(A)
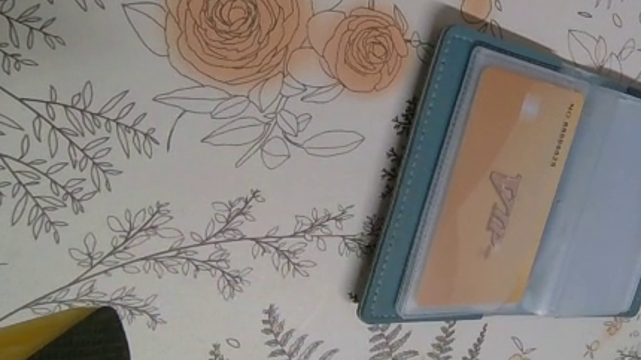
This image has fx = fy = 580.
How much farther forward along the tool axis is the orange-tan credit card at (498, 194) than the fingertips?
0.105 m

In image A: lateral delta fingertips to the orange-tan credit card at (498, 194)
0.034 m to the right

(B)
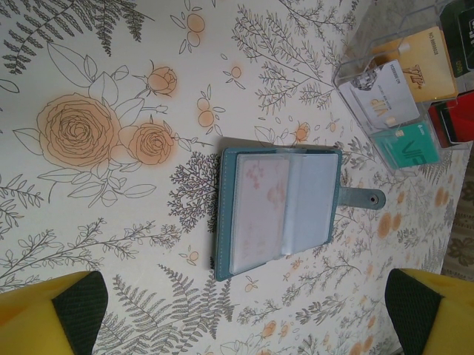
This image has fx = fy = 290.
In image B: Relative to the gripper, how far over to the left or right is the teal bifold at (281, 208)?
0.035 m to the right

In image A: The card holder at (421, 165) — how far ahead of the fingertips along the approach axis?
0.094 m

